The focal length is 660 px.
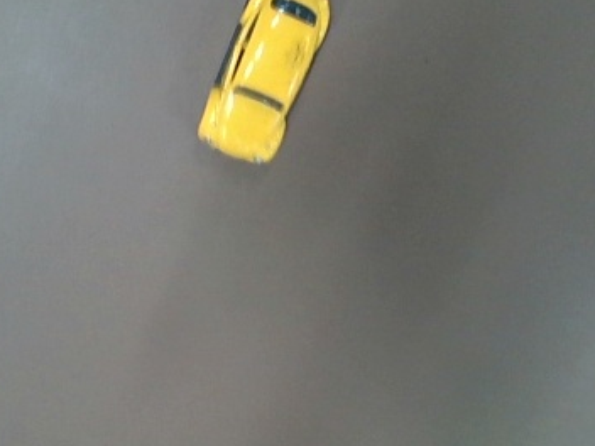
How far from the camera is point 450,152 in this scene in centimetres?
41.7

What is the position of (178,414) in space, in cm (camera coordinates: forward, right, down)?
(42.4, -7.9, 12.6)

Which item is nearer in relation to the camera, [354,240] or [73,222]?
[73,222]

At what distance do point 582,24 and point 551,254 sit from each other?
14.7 cm

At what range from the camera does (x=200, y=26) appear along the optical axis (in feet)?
1.21

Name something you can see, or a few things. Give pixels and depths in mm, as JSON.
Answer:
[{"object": "car", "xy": [266, 87], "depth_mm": 351}]

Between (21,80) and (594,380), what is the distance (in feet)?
1.42

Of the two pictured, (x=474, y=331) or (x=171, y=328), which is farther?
(x=474, y=331)

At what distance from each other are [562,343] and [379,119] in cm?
21.1

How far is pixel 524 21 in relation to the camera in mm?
405

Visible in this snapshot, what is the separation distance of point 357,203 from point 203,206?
0.314 ft

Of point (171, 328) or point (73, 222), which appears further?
point (171, 328)

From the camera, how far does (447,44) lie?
0.40 m

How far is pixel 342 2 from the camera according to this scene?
1.252ft

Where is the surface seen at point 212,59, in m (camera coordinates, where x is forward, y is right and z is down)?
(0.375, -0.049, -0.093)

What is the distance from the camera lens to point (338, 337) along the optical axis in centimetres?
43.3

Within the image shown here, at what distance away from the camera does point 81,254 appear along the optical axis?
385 millimetres

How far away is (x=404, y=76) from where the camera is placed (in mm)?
399
